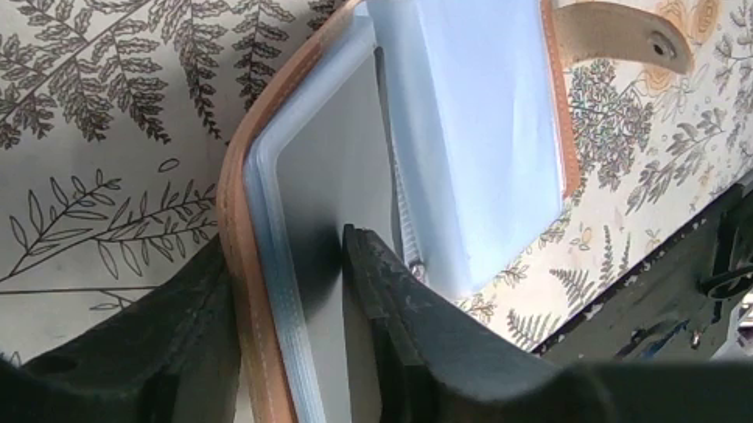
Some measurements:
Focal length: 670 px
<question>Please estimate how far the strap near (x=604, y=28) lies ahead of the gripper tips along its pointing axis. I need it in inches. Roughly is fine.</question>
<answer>Approx. 4 in</answer>
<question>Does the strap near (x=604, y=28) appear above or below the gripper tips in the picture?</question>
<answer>Above</answer>
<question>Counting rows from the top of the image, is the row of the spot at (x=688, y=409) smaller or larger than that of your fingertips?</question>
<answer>Larger</answer>
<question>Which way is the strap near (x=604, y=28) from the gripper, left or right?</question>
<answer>Right</answer>
